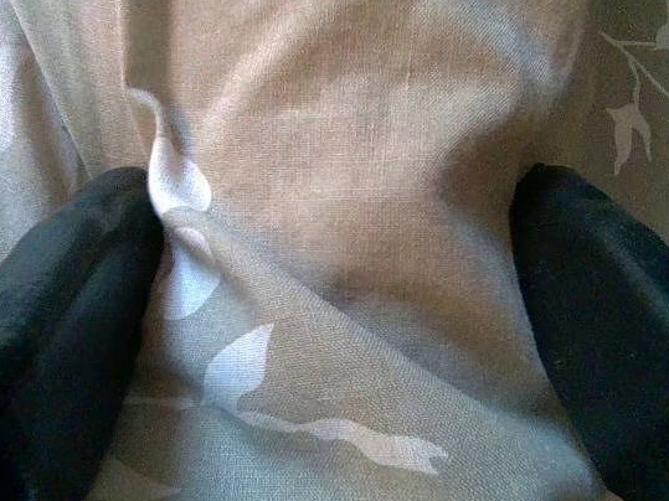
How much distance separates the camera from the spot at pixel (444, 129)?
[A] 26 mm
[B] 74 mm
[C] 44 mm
B
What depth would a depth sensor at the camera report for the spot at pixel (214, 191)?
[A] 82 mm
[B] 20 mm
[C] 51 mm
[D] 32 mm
A
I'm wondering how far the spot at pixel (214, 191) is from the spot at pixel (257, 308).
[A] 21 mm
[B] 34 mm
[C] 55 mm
A
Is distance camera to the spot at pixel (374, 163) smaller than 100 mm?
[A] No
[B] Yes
B
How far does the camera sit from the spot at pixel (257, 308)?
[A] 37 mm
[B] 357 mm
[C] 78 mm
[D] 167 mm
C
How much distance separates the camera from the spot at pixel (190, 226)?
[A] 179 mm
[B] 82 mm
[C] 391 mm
B
